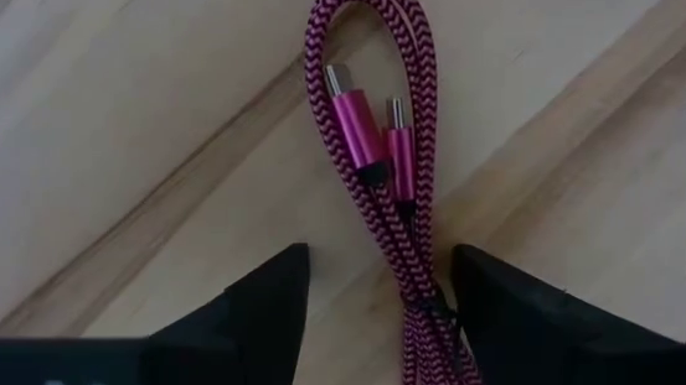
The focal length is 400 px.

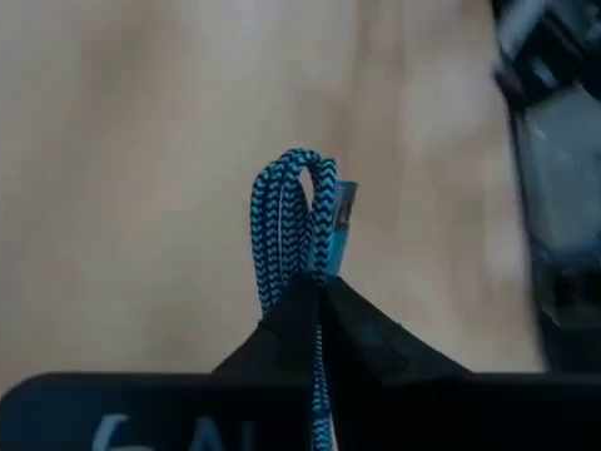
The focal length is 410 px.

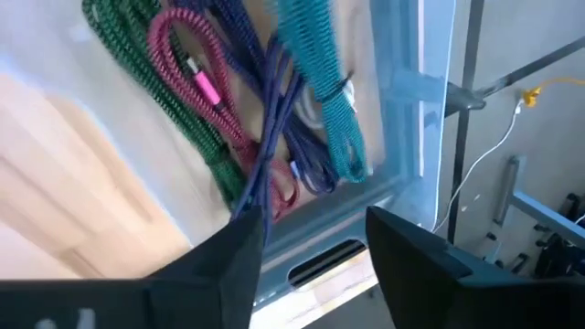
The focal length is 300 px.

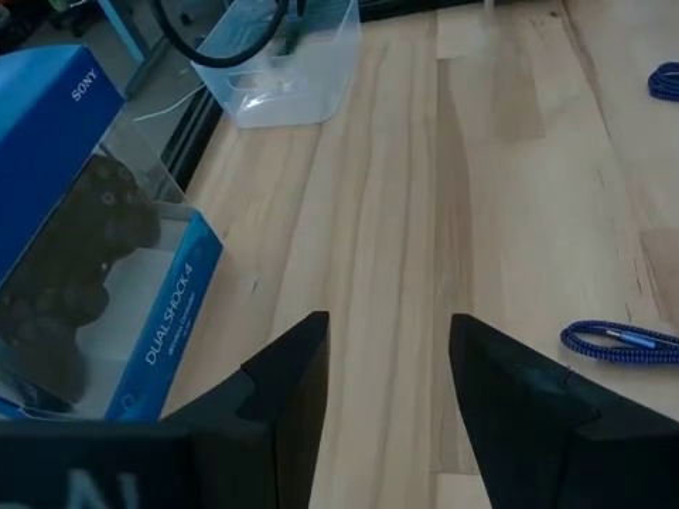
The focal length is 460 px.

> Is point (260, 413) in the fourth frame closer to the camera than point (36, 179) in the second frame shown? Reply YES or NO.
YES
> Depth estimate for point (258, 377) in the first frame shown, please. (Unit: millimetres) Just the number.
65
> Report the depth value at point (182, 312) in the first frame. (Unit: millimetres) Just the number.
104
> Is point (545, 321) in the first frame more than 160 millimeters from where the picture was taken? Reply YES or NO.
NO
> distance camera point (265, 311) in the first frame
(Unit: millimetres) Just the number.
69
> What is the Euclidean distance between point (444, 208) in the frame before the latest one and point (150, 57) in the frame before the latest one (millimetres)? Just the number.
2129
